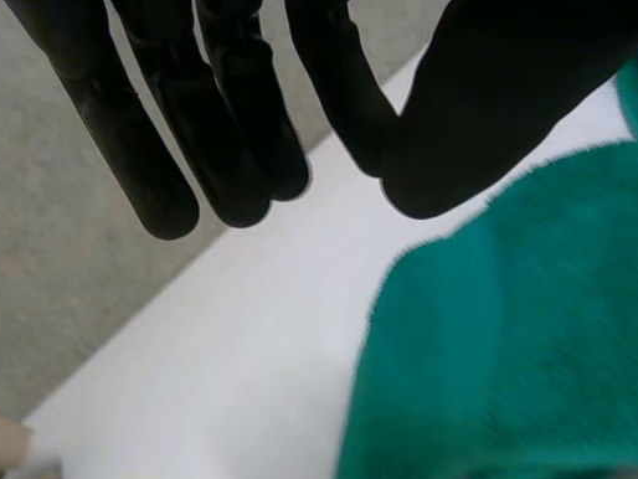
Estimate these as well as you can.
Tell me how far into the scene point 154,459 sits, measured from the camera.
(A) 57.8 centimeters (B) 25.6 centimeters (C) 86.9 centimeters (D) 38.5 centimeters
(D)
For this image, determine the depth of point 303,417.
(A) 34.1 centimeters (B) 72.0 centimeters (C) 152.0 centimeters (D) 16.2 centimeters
(A)
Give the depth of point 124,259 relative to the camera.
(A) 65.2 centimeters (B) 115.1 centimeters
(A)
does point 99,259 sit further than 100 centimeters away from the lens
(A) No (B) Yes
(A)
